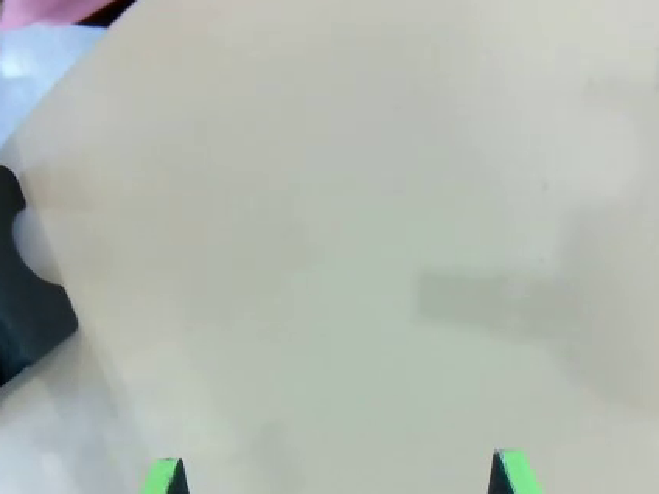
Q1. What depth would a depth sensor at the camera report for the spot at (501, 101)?
Options: 8.1cm | 54.7cm | 15.2cm | 28.9cm
A1. 28.9cm

Q2. I'd like the distance from the camera to the spot at (191, 274).
Options: 55.9cm | 37.8cm
A2. 37.8cm

Q3. How far does the camera sit from the spot at (31, 174)?
Options: 21.5cm | 44.1cm | 185.3cm | 90.4cm
A3. 44.1cm

Q4. how far away is the spot at (580, 193) from the camera in this shot
Options: 27.6cm | 51.4cm | 95.9cm
A4. 27.6cm

Q5. Determine whether the spot at (395, 258) or the spot at (64, 387) is closer to the camera.
Options: the spot at (395, 258) | the spot at (64, 387)
A5. the spot at (395, 258)

